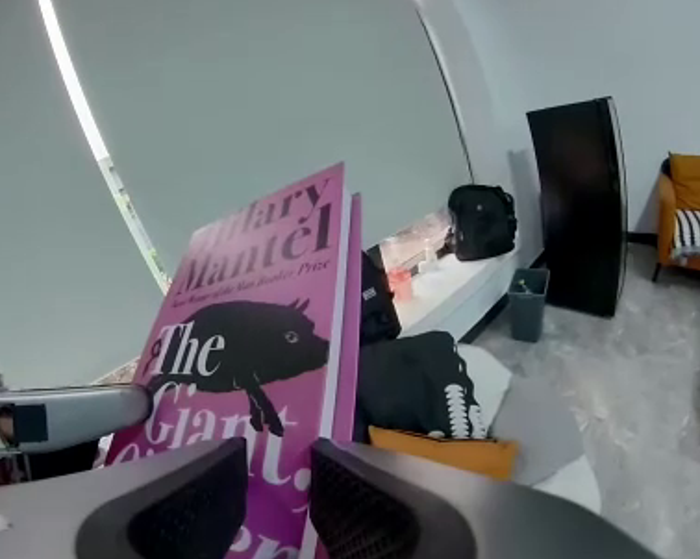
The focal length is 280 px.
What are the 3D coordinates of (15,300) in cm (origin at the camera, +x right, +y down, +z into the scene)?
(-95.6, 4.5, 45.2)

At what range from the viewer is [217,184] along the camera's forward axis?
0.809 meters

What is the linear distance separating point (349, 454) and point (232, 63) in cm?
111.0

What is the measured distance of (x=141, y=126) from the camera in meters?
0.633

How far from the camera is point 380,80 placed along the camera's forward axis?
116.7 cm

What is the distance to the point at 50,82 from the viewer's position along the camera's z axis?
0.431m

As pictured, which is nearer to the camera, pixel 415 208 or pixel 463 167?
pixel 415 208

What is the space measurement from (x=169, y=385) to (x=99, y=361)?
870mm

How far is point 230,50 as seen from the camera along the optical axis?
29.68 inches

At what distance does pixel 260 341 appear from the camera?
127mm

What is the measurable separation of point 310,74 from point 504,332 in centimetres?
155.5

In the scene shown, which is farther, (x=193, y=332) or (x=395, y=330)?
(x=395, y=330)

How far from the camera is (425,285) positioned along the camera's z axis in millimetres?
1396

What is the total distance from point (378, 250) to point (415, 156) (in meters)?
0.520

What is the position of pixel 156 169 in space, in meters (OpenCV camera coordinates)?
(-0.561, -0.348, 0.683)

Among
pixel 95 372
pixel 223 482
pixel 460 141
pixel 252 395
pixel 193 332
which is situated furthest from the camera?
pixel 460 141

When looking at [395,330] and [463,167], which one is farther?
[463,167]

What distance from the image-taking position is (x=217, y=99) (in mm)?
760

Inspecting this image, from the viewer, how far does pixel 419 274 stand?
4.901ft

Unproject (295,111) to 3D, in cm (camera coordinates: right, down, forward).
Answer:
(-17.3, -61.7, 93.8)

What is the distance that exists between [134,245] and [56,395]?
0.794 metres

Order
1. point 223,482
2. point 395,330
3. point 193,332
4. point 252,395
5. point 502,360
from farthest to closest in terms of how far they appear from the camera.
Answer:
point 502,360, point 395,330, point 193,332, point 252,395, point 223,482

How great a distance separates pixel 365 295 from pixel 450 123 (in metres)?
1.189
